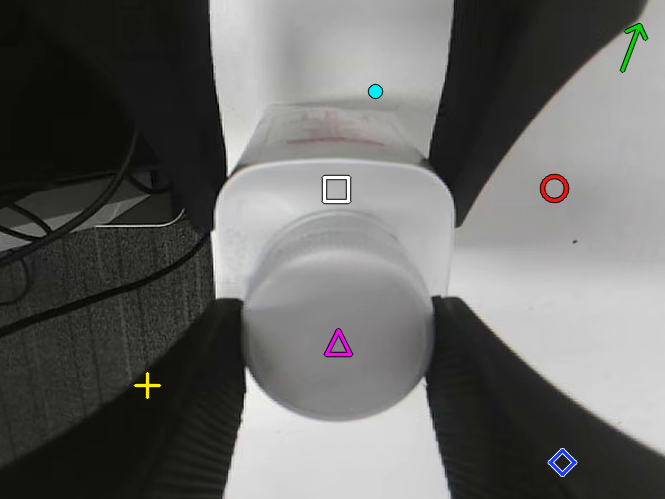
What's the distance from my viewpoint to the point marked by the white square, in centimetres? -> Looks like 12.5 cm.
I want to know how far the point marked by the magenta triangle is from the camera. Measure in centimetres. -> Close to 11.2 cm.
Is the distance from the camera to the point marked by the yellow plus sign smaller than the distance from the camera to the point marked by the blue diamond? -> No
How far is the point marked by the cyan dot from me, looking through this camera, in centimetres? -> 21.1 cm.
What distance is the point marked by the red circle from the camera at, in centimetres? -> Approximately 22.1 cm.
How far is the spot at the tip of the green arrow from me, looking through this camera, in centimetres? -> That's 19.8 cm.
